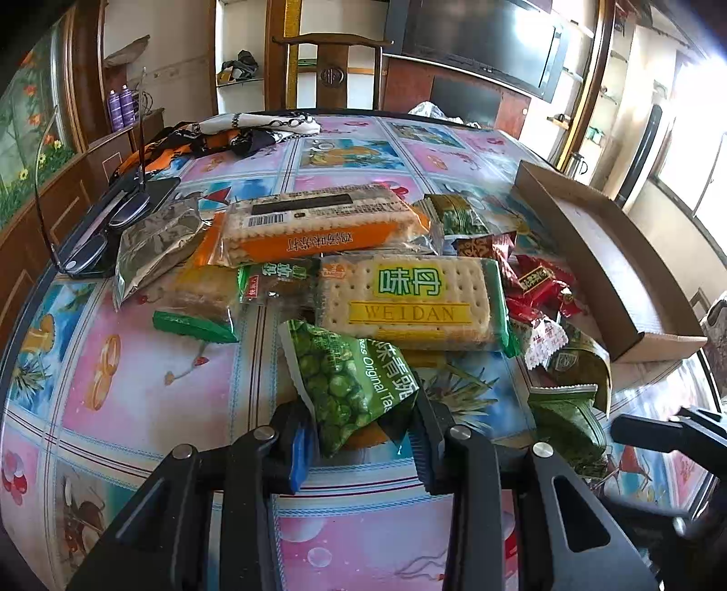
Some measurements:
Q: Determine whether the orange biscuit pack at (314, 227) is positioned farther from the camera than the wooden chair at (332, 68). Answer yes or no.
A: No
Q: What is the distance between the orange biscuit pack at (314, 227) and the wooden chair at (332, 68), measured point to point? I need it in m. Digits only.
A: 1.084
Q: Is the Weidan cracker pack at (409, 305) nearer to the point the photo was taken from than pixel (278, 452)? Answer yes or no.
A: No
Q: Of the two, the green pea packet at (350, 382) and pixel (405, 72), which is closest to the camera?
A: green pea packet at (350, 382)
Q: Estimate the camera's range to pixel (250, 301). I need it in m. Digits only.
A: 0.141
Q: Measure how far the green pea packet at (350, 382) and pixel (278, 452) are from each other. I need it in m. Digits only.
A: 0.033
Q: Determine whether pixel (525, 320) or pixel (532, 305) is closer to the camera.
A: pixel (525, 320)
